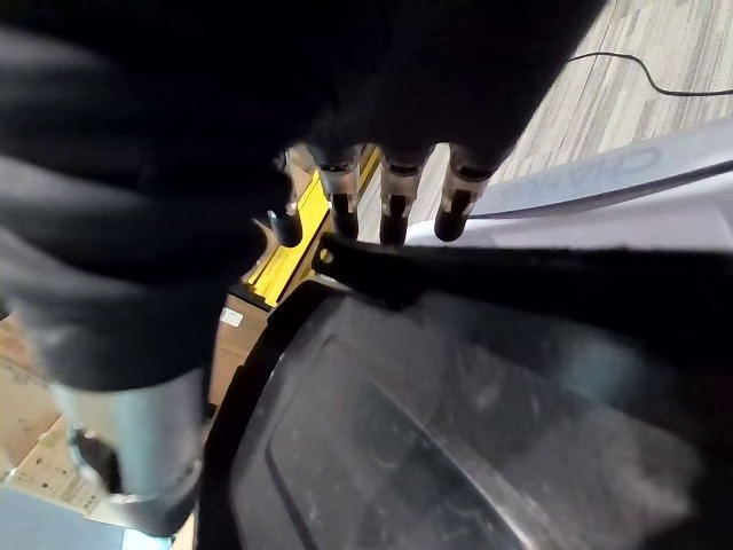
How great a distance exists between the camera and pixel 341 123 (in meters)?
0.085

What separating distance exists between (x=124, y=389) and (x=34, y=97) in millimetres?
55

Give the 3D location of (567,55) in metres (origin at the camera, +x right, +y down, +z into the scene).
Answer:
(0.043, -0.047, 0.072)

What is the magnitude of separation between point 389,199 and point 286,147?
9.7 centimetres

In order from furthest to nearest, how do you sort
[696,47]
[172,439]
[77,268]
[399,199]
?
[696,47] → [399,199] → [172,439] → [77,268]

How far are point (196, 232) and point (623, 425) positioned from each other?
0.145 metres

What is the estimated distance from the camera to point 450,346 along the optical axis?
0.562 feet

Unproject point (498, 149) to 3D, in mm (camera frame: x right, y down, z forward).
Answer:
(42, -40, 101)

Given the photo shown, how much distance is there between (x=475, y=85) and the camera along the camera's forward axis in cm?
7.5

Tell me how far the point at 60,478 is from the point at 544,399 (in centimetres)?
149.3

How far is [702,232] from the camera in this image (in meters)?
0.156

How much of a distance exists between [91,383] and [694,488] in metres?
0.158

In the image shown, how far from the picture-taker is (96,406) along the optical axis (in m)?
0.078

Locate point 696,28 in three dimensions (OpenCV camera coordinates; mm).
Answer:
(688, -523, 692)

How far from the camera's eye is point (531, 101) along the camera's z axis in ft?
0.275

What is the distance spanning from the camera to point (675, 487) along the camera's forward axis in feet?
0.344

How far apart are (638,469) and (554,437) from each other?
29 mm

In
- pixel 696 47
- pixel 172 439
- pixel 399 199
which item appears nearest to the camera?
pixel 172 439

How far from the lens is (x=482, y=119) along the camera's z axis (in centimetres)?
8.5

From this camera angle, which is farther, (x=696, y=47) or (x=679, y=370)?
(x=696, y=47)

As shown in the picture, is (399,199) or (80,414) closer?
(80,414)

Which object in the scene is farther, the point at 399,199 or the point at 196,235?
the point at 399,199

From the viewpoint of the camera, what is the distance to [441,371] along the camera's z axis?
7.01 inches
